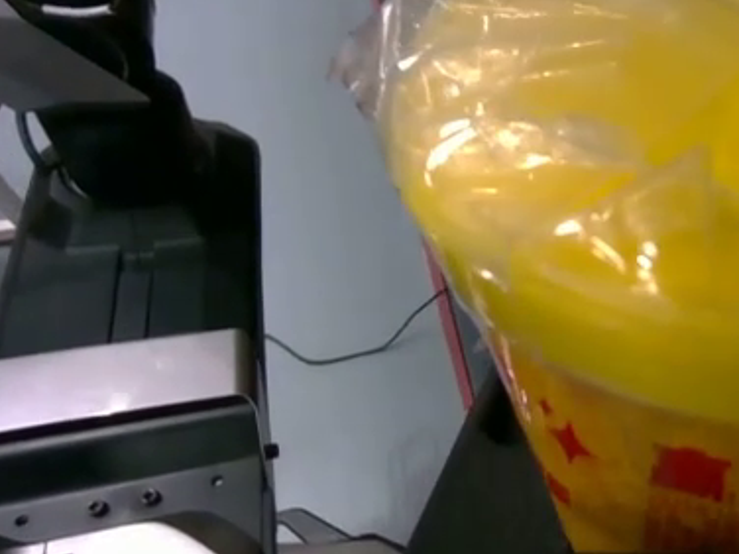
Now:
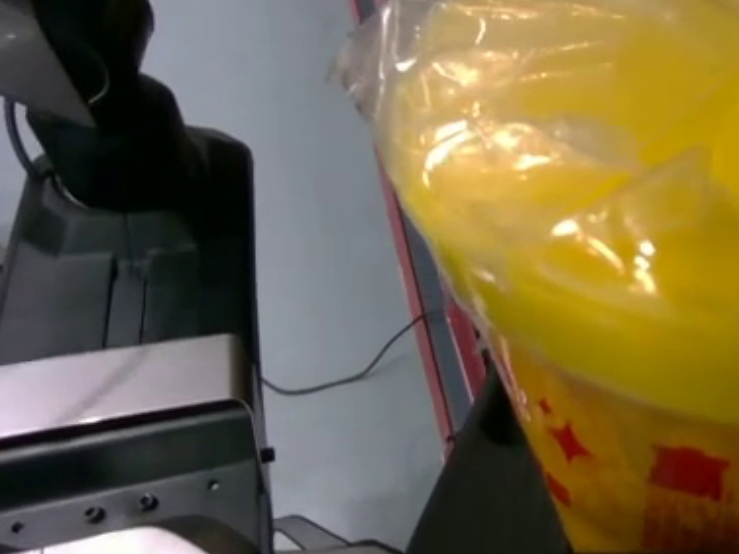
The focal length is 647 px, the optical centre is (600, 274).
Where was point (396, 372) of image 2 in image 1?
[418, 344]
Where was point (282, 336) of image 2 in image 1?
[302, 309]
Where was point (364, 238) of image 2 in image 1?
[384, 212]
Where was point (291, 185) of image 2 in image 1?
[311, 158]
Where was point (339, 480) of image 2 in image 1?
[359, 452]
